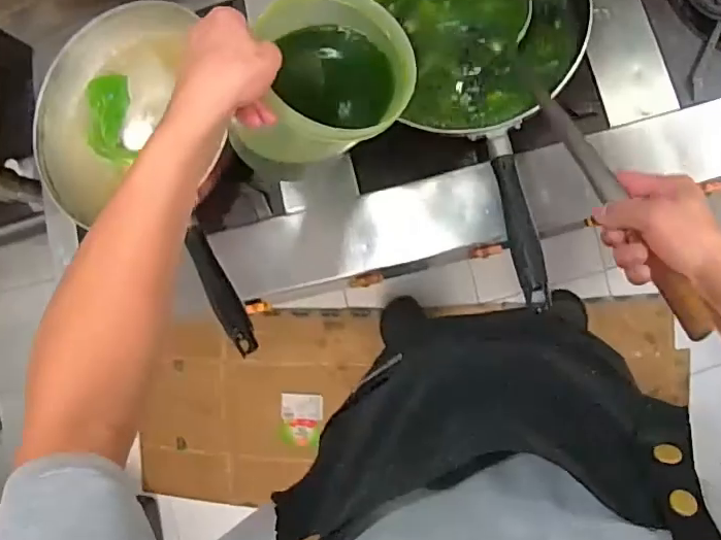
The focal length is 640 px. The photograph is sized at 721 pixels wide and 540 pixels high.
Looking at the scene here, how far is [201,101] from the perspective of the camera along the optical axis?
0.40 metres

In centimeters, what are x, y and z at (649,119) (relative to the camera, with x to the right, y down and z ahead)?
(33.7, -16.5, 67.2)

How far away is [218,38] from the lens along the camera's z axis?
412 mm

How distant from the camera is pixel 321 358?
1522 millimetres

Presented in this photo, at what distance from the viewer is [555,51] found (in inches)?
25.58

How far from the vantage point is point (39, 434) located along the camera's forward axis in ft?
1.11

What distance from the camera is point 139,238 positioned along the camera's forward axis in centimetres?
37.2

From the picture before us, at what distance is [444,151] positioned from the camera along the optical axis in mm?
717

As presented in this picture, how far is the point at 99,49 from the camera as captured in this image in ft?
2.44

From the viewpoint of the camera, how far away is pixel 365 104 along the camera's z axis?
2.075 feet
